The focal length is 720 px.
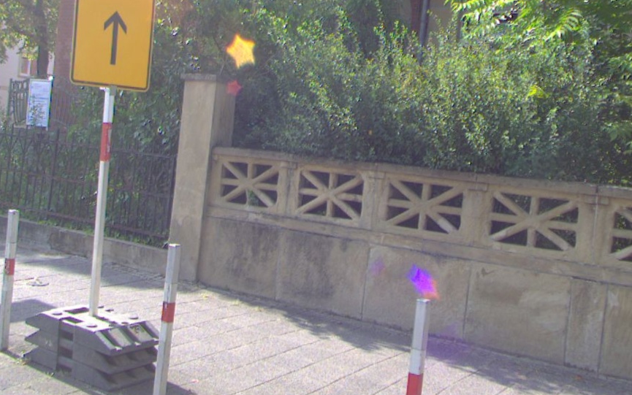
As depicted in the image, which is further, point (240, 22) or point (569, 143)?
point (240, 22)

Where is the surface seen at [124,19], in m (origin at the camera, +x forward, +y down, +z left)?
(4.32, -1.04, 1.16)

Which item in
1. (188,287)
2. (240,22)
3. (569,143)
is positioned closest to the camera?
(569,143)

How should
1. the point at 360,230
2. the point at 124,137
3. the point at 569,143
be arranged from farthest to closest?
the point at 124,137 → the point at 360,230 → the point at 569,143

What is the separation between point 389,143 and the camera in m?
6.47

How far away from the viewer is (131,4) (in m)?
4.34

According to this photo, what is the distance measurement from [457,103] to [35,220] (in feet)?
17.8

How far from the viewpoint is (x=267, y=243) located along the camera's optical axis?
695 cm

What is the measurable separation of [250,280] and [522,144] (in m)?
2.86

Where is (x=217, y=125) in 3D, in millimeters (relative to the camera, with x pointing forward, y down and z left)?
(7284, -703, 1007)

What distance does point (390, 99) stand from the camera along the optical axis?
649cm

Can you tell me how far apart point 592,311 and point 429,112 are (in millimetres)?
2067

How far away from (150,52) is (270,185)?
8.97 ft

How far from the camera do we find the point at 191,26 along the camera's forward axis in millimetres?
7711

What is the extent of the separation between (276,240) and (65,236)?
2.86 meters

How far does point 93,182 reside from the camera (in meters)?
9.02

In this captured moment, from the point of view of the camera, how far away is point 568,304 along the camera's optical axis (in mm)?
5591

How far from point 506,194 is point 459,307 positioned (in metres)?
0.99

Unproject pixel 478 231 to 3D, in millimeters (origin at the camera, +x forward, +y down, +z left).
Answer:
(5971, 266, -1334)

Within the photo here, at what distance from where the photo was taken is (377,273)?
20.9 ft

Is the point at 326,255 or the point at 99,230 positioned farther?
the point at 99,230

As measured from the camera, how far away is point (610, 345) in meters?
5.47
